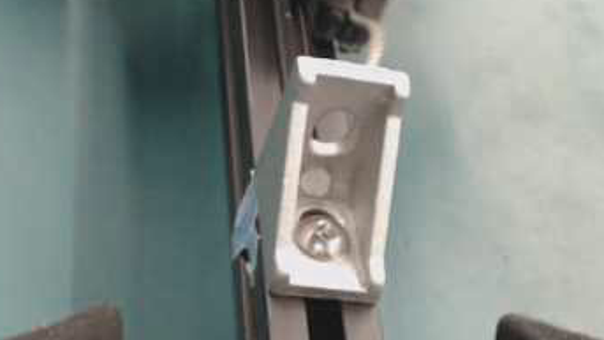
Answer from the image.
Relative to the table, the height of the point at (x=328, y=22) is 4 cm.
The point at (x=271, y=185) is 4 cm above the table.
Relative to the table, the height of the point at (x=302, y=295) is 4 cm.
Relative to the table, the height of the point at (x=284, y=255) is 4 cm.
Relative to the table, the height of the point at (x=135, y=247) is 0 cm.
